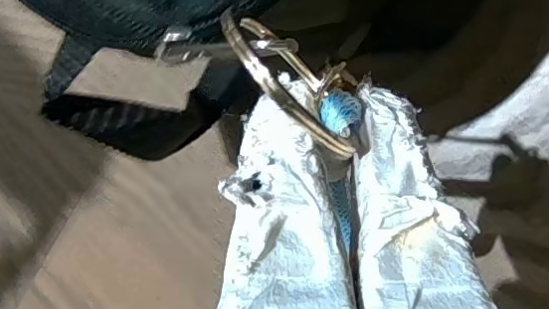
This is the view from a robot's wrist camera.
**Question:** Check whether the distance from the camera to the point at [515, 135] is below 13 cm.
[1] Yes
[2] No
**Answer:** [2]

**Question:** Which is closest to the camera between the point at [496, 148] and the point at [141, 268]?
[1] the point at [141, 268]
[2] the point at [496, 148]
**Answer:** [2]

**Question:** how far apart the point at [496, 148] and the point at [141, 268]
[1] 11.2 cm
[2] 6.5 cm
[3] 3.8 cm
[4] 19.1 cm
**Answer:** [4]

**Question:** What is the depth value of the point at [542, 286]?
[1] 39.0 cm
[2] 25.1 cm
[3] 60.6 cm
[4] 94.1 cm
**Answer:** [2]

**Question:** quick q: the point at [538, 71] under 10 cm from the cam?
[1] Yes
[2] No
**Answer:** [2]

